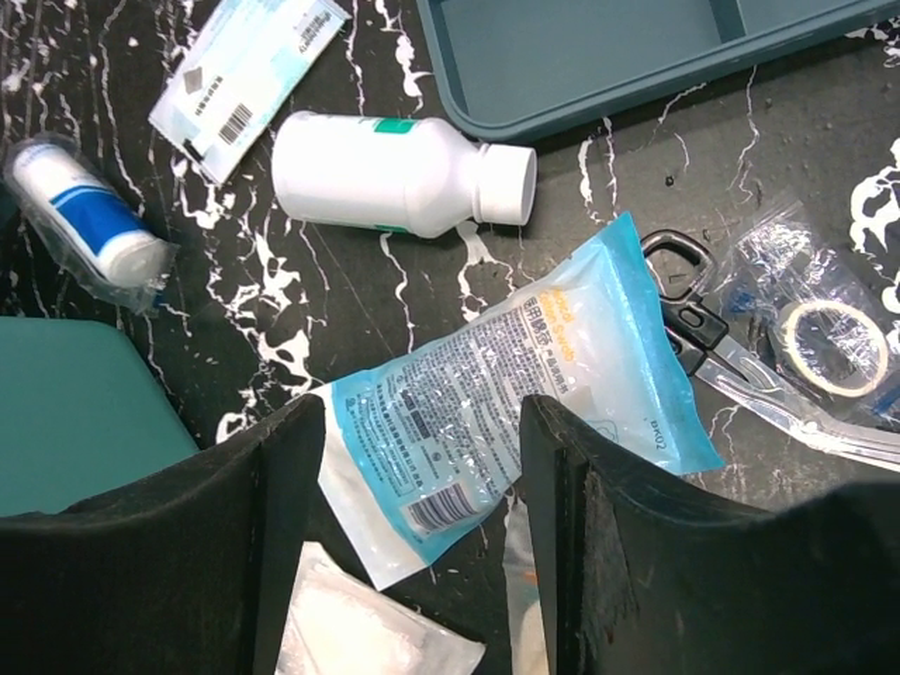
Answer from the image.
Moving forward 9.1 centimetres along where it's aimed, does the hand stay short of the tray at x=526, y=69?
yes
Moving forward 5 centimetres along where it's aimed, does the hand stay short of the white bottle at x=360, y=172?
yes
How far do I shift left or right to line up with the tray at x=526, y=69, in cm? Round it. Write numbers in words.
four centimetres to the right
